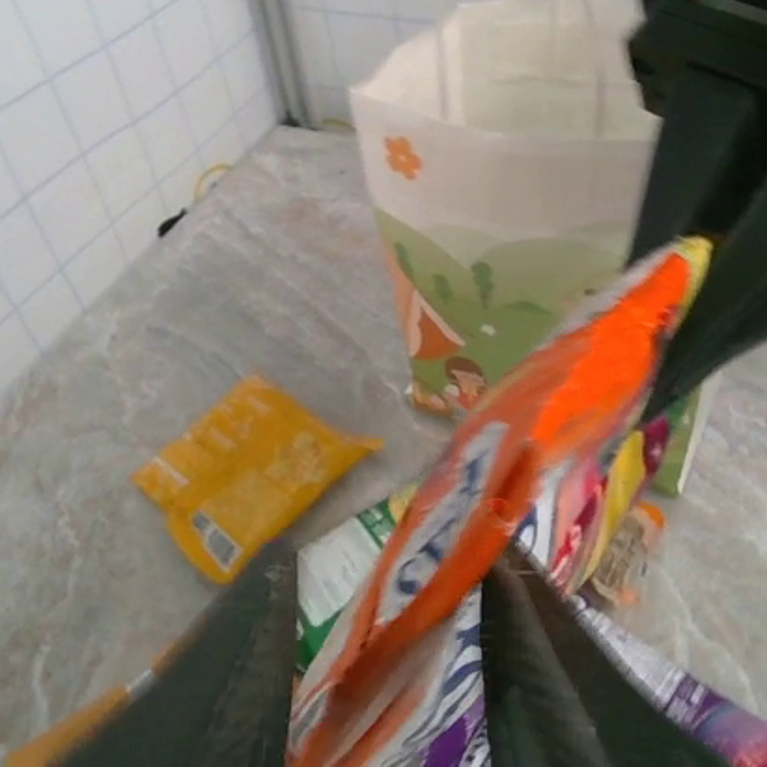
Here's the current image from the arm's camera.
Going sideways from the left border of the picture to the red-yellow packet @ [566, 407], would the path cross the yellow packet @ [230, 486]'s horizontal position? -> yes
If the camera pans right, does the yellow packet @ [230, 486] leave the frame later or earlier than whatever is at the centre right now? -> earlier
Would a student be correct in claiming the camera is closer to the red-yellow packet @ [566, 407] than to the yellow packet @ [230, 486]? -> yes
In a mirrored, selfie-style preview of this shot, which way from the green packet @ [338, 560] is the red-yellow packet @ [566, 407]: left or right? -> left
If the picture were flipped upside down, would the red-yellow packet @ [566, 407] be above the green packet @ [338, 560]? -> no
